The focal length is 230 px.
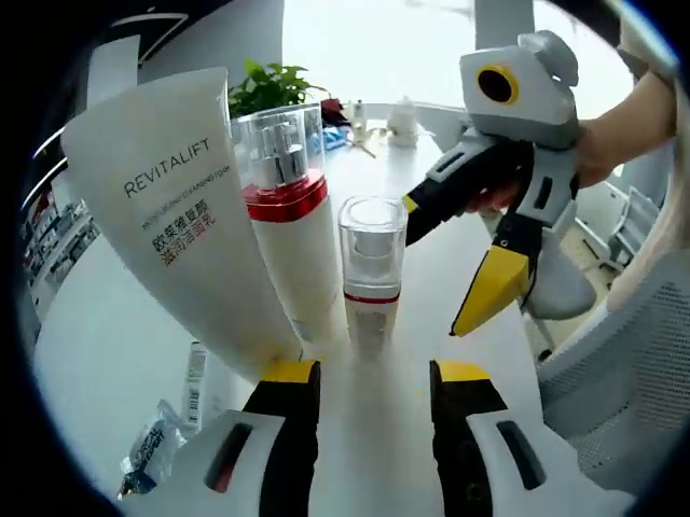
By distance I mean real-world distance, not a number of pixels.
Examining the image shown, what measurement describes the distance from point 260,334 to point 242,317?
0.051 ft

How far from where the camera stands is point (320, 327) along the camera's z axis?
14.7 centimetres

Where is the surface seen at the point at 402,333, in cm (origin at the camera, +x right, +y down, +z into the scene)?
(3.0, 5.8, 18.4)

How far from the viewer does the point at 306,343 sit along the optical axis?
17.0cm

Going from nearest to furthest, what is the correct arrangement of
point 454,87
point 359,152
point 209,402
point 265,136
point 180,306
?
1. point 180,306
2. point 265,136
3. point 209,402
4. point 359,152
5. point 454,87

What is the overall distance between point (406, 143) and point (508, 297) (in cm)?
71.7

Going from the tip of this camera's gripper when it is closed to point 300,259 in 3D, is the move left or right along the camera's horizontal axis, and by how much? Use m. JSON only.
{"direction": "left", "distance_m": 0.029}

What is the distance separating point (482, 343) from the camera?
17.3 centimetres

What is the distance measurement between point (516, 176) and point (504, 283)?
0.335ft

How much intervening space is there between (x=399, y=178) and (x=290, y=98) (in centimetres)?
49.5

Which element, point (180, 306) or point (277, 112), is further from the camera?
point (277, 112)

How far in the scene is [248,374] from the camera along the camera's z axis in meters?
0.092

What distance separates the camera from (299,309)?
0.129 metres

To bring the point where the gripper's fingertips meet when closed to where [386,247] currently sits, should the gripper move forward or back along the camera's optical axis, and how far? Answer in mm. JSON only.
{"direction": "back", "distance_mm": 33}

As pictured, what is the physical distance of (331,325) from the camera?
155mm

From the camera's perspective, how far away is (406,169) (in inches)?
19.33

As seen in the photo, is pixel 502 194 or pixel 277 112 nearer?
pixel 277 112

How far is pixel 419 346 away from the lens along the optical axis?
6.88 inches

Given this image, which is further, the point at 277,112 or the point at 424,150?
the point at 424,150

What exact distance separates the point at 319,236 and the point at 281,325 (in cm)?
4.9

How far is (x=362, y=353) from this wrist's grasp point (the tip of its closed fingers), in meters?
0.035

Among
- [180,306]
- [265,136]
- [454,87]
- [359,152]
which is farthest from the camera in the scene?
[454,87]

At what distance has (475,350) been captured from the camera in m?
0.168

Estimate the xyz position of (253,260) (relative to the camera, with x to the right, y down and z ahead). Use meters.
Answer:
(-0.045, -0.002, 0.082)

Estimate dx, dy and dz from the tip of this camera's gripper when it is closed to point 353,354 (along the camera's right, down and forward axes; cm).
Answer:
(-0.9, 2.1, 4.5)

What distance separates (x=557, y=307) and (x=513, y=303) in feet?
2.178

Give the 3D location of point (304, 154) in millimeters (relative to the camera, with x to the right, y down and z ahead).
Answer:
(-28, -49, 92)
